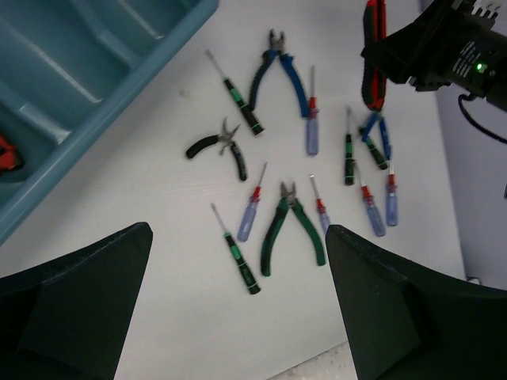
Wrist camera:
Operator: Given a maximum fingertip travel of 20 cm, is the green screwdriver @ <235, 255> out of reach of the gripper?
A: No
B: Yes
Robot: B
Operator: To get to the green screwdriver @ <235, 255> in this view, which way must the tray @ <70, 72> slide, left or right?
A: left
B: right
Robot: B
